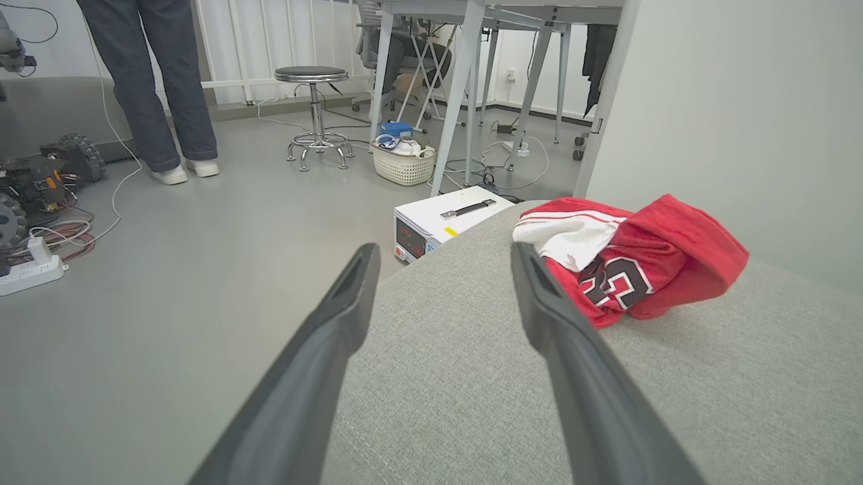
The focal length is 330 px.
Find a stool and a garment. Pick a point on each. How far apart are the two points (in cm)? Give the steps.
Stool: pixel (319, 140), depth ≈ 167.1 cm
Garment: pixel (169, 38), depth ≈ 109.5 cm
Offset across the image ≈ 39.4 cm
Depth offset = 167.1 − 109.5 = 57.6 cm
Straight-line distance = √(offset across the image² + depth offset²) = √(39.4² + 57.6²) = 69.8 cm
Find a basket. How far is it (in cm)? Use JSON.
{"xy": [406, 169], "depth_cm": 146.7}
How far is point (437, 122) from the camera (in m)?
2.703
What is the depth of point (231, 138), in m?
2.258
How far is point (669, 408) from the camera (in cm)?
23.2
